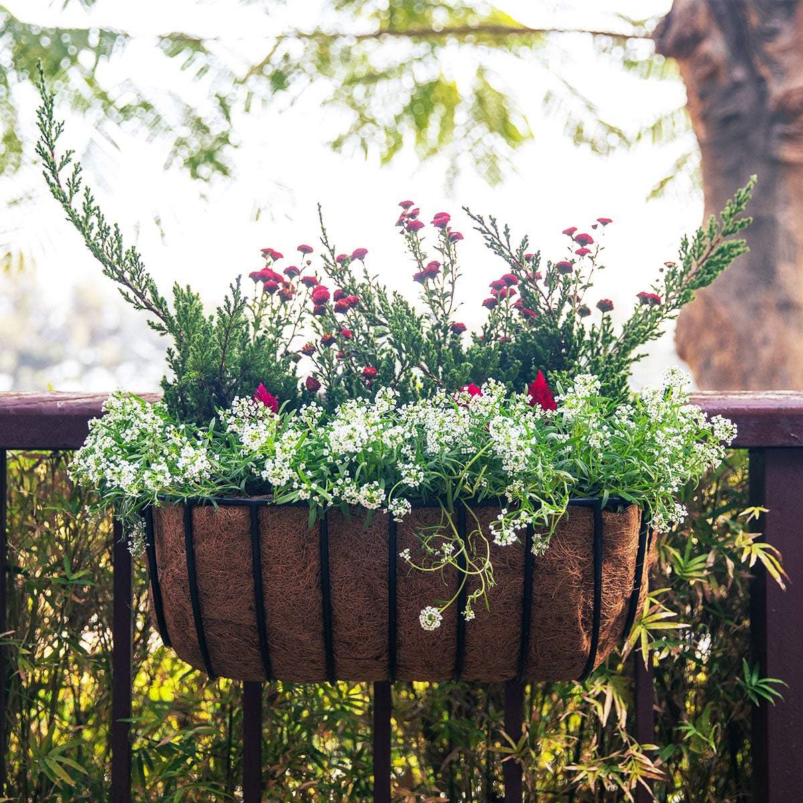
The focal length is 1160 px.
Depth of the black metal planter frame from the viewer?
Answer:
About 1.32 m.
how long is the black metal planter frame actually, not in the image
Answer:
About 0.56 m.
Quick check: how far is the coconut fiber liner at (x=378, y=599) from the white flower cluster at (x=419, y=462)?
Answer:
About 0.17 m.
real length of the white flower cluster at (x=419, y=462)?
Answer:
About 0.74 m.
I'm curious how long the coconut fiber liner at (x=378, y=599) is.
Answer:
About 0.56 m.
